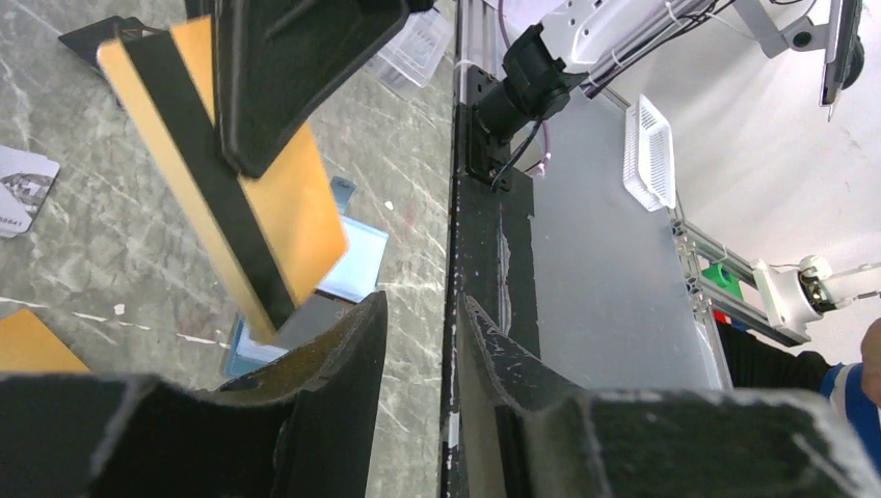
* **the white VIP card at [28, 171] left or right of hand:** Left
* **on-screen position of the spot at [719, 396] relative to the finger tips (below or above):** Below
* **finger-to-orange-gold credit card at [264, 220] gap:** 5.5 cm
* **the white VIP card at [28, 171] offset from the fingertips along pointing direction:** 13.4 cm
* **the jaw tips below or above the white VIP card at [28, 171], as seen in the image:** Below
